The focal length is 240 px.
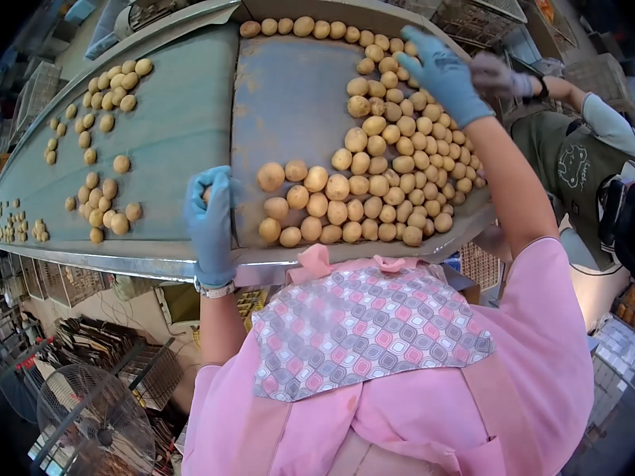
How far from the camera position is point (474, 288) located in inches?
29.34

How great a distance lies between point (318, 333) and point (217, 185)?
219mm

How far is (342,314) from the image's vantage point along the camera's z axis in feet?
0.849

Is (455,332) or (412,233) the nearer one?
(455,332)

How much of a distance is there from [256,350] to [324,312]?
0.290 feet

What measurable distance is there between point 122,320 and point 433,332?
2462 mm

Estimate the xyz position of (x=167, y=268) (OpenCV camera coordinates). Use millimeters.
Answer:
(-283, 55, 393)

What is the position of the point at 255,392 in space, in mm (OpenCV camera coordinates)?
(-58, 142, 187)

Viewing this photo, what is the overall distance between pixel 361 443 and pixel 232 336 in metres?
0.252

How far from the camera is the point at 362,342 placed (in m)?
0.216

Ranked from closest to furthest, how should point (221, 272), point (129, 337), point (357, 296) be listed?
point (357, 296) < point (221, 272) < point (129, 337)

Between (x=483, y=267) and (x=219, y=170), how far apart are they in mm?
1366

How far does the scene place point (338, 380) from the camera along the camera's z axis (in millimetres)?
188

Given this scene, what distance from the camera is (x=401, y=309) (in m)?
0.234

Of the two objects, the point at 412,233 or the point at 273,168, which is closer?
the point at 273,168

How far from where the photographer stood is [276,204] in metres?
0.433

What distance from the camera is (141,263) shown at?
0.399 m

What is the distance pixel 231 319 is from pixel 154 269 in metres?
0.207

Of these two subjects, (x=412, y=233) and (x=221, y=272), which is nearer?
(x=221, y=272)

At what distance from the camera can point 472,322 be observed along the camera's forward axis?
0.639 ft

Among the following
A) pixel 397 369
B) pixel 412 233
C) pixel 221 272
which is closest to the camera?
pixel 397 369

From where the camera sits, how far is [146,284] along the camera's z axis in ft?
3.432

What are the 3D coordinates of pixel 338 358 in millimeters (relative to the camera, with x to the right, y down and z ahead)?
(20, 117, 215)
